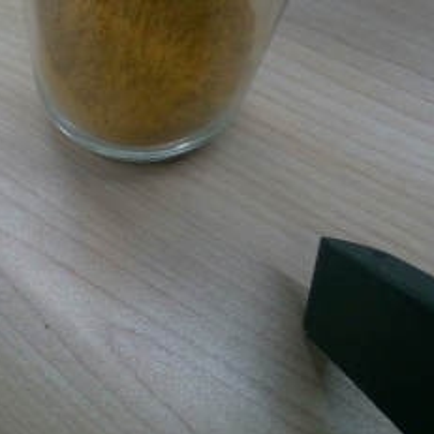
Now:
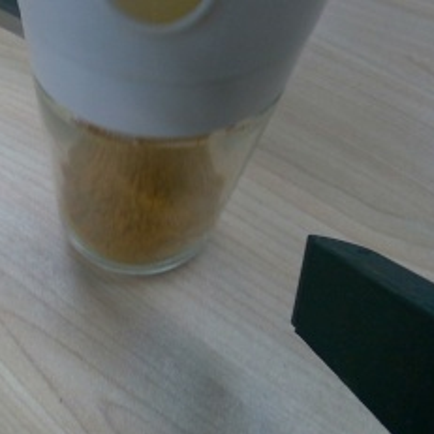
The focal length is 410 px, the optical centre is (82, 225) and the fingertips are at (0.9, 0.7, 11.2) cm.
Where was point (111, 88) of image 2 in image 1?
out of view
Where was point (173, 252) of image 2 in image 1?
[191, 128]
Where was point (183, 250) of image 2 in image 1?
[203, 125]
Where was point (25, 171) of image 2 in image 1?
out of view
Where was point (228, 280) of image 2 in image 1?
[260, 170]
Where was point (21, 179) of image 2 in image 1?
out of view
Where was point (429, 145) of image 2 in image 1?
out of view
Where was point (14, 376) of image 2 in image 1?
out of view
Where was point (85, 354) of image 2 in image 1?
[78, 266]
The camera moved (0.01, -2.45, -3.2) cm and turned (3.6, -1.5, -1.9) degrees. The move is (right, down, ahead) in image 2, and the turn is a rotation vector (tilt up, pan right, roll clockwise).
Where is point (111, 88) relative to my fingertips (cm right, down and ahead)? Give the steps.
In image 1: out of view, so can't triangulate
Estimated depth ≈ 7.7 cm
Right of the camera = (x - centre x) · depth / focal length = (111 - 82) · 7.7 / 410 = 0.5 cm
Down from the camera = (y - centre y) · depth / focal length = (88 - 225) · 7.7 / 410 = -2.6 cm
Offset = (right, down, depth) - fingertips = (0.5, -2.6, 7.7) - (0.9, 0.7, 11.2) = (-0.4, -3.3, -3.5) cm
Between the fingers? no
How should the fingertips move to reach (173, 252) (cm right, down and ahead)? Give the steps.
In image 1: (191, 128)
Lens distortion: small
With the camera's turn undone = (191, 128) rotated by (-3.6, 1.5, 1.9) degrees = (204, 158)
Parallax in y = 158 - 252 = -94 px
Pixels from centre = 158 - 225 = -67 px
Depth = (focal length · move down - pixels from centre · move ahead) / parallax = (410 · (-2.45) - (-67) · (-3.2)) / (-94) = (-1004.5 - 214.4) / (-94) = -1218.9 / (-94) = 13.0 cm
Right of the camera = (x - centre x) · depth / focal length = (173 - 82) · 13.0 / 410 = 2.9 cm
Down from the camera = (y - centre y) · depth / focal length = (252 - 225) · 13.0 / 410 = 0.9 cm
Offset = (right, down, depth) - fingertips = (2.9, 0.9, 13.0) - (0.9, 0.7, 11.2) = (2.0, 0.2, 1.8) cm
Between the fingers? no
